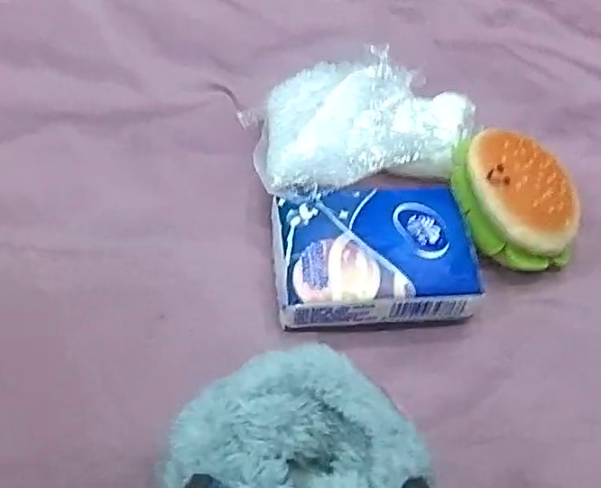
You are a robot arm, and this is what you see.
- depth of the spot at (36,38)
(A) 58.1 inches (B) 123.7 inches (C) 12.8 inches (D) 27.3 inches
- C
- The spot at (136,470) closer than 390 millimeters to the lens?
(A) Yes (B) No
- A
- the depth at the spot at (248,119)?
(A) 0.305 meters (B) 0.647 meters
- A
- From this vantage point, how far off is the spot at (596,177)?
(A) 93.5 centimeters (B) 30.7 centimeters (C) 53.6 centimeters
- B
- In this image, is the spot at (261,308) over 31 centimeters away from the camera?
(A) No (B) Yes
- A
